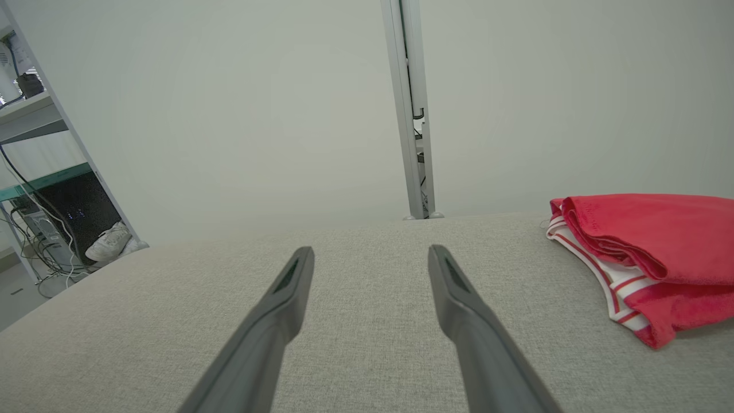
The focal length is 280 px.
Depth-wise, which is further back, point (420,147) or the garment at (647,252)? point (420,147)
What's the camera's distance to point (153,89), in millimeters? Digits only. 733
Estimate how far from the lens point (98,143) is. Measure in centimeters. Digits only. 84.7
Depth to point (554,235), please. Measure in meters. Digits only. 0.328
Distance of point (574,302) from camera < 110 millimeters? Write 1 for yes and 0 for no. 0
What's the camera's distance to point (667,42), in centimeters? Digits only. 49.2
